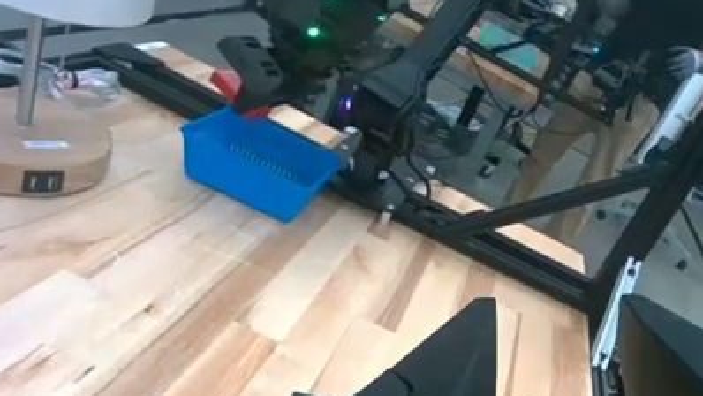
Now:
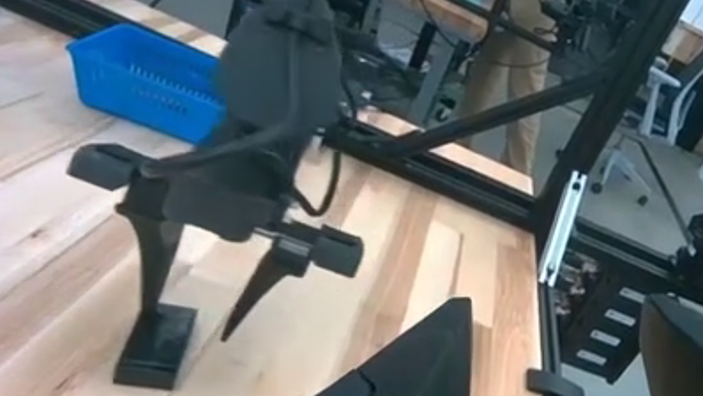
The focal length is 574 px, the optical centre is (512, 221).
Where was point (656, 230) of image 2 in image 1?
[695, 297]
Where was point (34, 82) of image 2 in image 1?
[146, 159]
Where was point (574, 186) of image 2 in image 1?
[629, 272]
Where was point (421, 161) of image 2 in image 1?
[482, 239]
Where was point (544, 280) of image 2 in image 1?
[598, 364]
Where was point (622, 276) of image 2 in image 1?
hidden
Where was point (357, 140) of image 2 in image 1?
[425, 217]
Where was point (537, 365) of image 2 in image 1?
out of view
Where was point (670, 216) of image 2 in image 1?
out of view
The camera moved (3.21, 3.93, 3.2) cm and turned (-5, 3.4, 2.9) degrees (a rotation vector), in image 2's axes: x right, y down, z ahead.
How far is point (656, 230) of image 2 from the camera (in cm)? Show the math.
Same point in image 1: (695, 297)
Lens distortion: small
With the camera's turn undone = (695, 297) rotated by (5, -3.4, -2.9) degrees = (659, 237)
Shift in y = 237 - 230 = 7 px, too small to triangulate
Depth by eye ≈ 362.8 cm
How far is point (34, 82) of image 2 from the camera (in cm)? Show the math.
Same point in image 1: (146, 159)
Lens distortion: too large to triangulate
Depth by eye ≈ 58.7 cm
